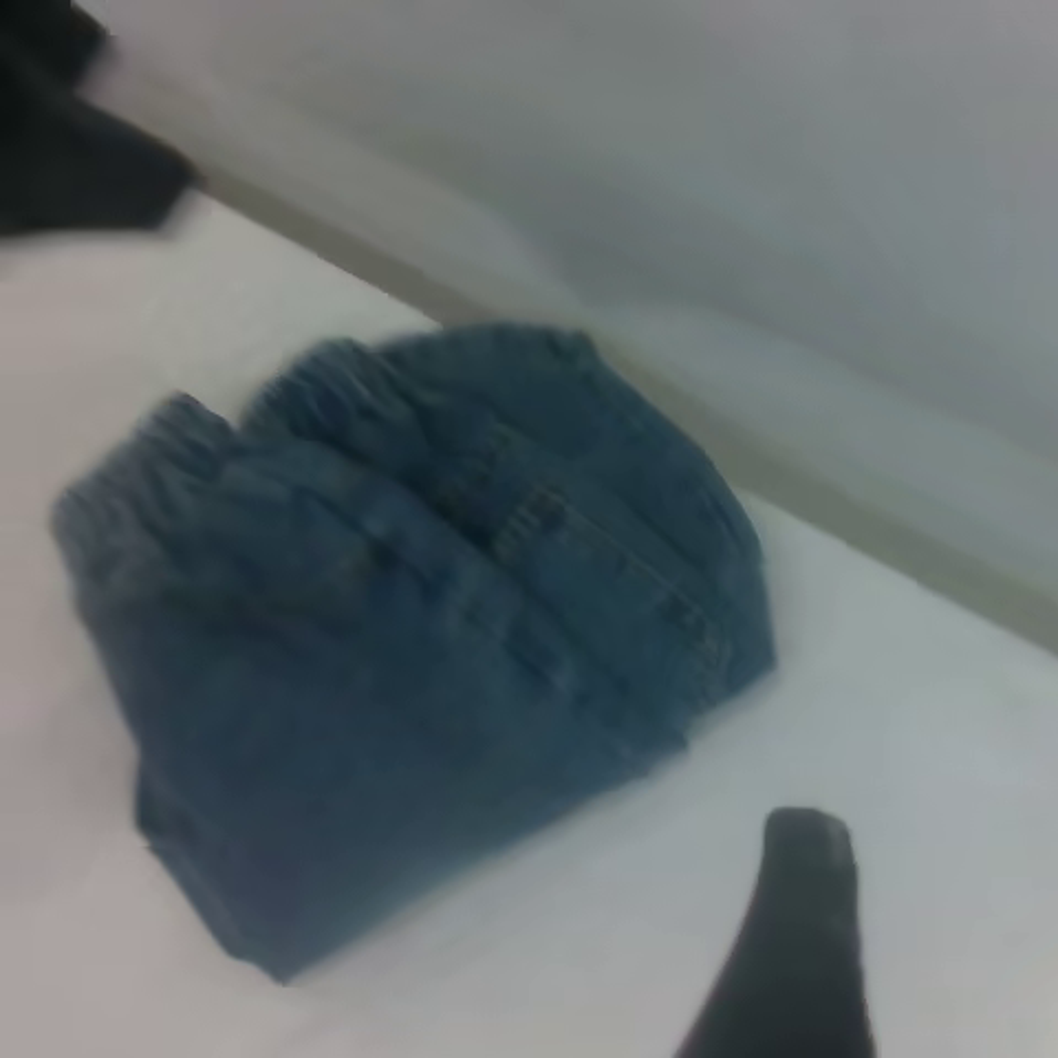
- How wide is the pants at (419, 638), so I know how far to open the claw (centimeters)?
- 28.7 cm
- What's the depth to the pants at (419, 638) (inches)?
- 24.0 in
